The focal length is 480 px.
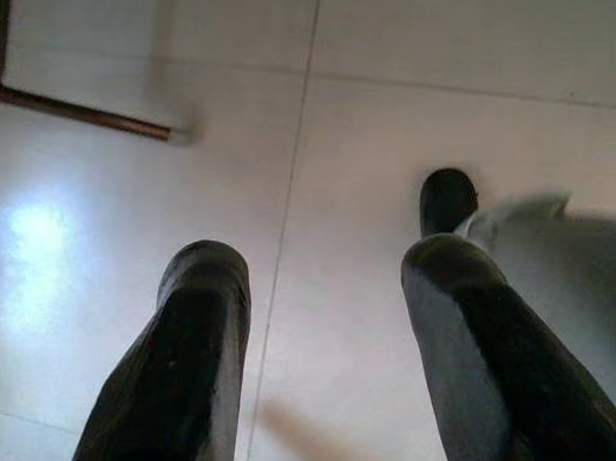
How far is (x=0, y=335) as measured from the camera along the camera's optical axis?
77.0 centimetres

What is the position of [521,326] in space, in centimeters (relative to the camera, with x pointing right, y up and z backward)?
(3.0, -1.3, -6.7)

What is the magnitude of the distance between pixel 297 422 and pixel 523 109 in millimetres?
532

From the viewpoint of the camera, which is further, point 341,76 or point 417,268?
point 341,76

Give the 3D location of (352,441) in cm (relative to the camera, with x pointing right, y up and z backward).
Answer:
(6.5, -30.9, -69.1)

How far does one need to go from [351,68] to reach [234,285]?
614mm

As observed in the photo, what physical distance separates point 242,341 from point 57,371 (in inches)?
32.18

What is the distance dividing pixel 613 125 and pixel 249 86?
18.44 inches

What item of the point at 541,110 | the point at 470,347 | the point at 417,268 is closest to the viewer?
the point at 470,347

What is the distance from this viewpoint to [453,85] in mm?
630

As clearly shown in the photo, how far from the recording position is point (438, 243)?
0.098 m

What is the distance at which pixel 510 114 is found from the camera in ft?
2.025

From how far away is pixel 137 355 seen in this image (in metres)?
0.063

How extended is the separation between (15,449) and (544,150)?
93.5 cm

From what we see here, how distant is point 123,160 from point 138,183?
0.136 ft

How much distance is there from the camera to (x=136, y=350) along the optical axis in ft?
0.212

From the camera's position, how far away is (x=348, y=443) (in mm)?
692

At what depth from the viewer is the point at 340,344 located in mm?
686

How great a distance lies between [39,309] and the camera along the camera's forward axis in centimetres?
76.1

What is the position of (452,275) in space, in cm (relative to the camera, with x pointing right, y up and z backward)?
(2.5, -0.8, -8.3)

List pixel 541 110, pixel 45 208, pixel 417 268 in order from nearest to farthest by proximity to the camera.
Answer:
pixel 417 268 → pixel 541 110 → pixel 45 208

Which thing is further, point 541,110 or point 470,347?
point 541,110

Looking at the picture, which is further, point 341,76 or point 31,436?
point 31,436
